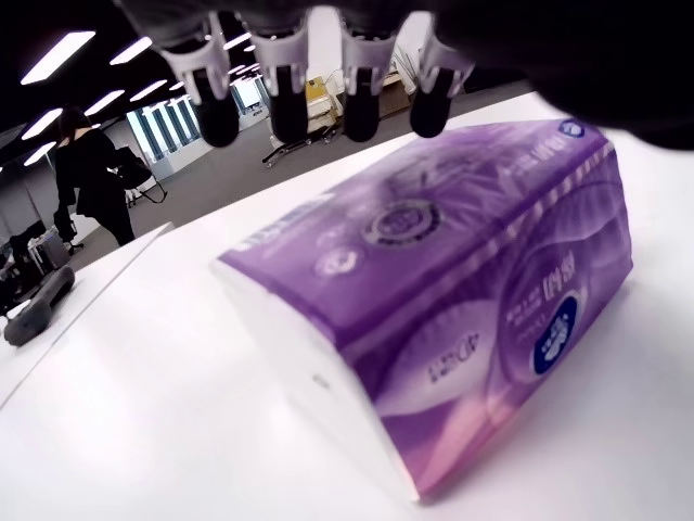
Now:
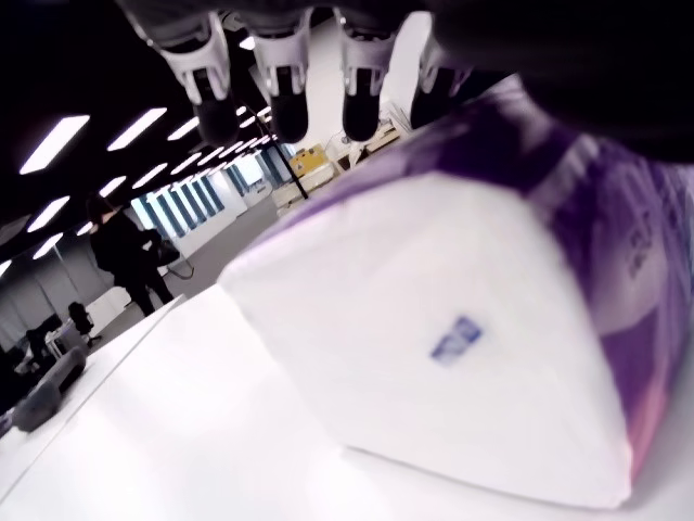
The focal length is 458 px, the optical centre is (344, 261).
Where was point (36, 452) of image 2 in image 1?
[28, 367]
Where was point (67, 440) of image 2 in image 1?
[59, 357]
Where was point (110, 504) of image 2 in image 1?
[102, 416]
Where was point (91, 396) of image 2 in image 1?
[80, 316]
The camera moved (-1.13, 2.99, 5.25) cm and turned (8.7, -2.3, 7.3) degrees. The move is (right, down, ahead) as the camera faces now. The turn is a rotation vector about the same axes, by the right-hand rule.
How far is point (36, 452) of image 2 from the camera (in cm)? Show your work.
Match in image 1: (28, 367)
Lens distortion: too large to triangulate
Depth ~ 31.8 cm
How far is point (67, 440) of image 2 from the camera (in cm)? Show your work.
Match in image 1: (59, 357)
Lens distortion: too large to triangulate
Depth ~ 30.1 cm
